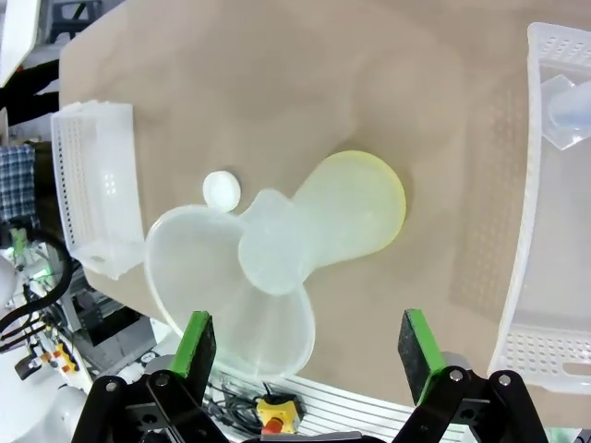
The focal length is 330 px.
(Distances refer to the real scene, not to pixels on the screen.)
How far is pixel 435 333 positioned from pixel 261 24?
0.396m

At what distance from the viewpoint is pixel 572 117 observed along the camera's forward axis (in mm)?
212

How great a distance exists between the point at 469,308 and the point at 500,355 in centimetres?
6.5

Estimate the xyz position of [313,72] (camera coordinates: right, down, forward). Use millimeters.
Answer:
(18, -160, 321)

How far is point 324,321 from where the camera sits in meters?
0.401

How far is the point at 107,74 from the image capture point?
1.586ft

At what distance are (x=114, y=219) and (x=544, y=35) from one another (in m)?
0.570

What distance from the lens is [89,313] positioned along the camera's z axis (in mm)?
1561

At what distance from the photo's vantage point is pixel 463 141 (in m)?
0.272

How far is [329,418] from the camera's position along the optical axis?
645 mm

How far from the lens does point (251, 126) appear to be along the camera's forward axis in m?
0.375

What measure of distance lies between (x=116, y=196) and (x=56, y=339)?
68.03 inches

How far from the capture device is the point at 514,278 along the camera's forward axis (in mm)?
219

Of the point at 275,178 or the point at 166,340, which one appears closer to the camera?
the point at 275,178

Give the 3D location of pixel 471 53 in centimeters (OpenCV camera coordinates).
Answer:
(15.7, -15.5, 24.4)

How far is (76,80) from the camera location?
1.783 feet

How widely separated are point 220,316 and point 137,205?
1.316 feet

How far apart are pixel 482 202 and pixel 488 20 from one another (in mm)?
171

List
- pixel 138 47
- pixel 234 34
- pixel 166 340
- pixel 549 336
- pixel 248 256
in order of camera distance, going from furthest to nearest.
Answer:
pixel 166 340 > pixel 138 47 > pixel 234 34 > pixel 549 336 > pixel 248 256

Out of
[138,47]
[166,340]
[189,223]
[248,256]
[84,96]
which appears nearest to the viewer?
[189,223]

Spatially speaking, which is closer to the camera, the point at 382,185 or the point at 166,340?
the point at 382,185

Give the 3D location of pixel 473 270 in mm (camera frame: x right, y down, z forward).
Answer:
(175, 43, 298)
